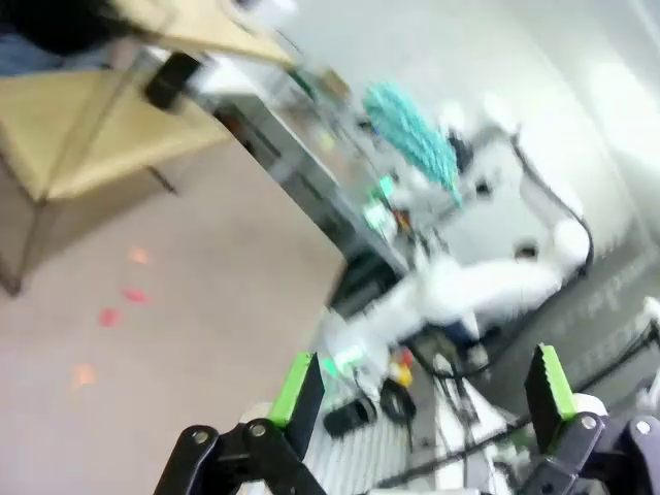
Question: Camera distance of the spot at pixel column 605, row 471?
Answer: Roughly 0.070 m from the viewpoint.

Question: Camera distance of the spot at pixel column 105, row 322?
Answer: Roughly 0.460 m from the viewpoint.

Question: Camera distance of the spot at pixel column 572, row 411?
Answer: Roughly 0.085 m from the viewpoint.

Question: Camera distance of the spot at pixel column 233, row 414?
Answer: Roughly 0.556 m from the viewpoint.

